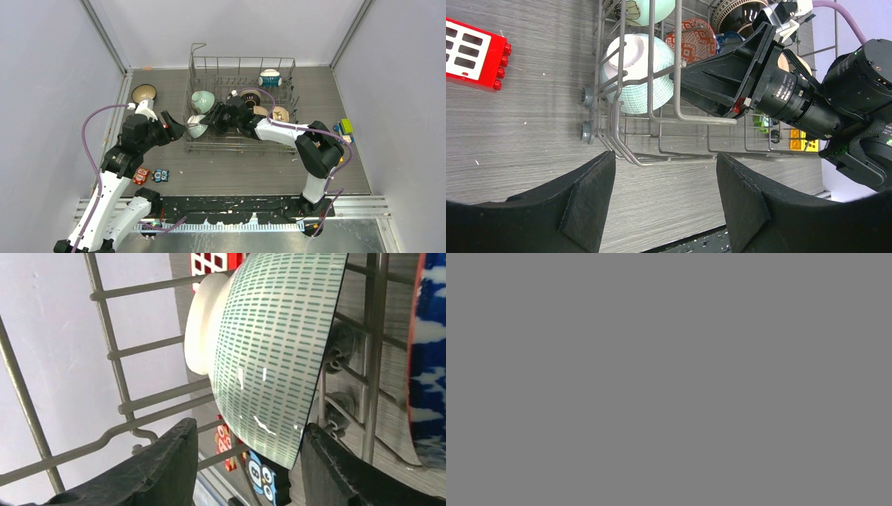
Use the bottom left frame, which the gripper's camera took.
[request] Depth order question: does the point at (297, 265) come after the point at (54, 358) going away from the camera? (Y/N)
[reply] N
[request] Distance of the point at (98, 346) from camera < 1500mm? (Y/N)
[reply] Y
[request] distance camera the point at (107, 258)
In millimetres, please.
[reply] 586mm
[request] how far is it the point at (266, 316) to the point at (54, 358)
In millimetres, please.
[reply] 530mm
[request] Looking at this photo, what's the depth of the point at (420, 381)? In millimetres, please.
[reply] 66mm
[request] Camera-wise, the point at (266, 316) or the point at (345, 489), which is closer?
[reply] the point at (345, 489)
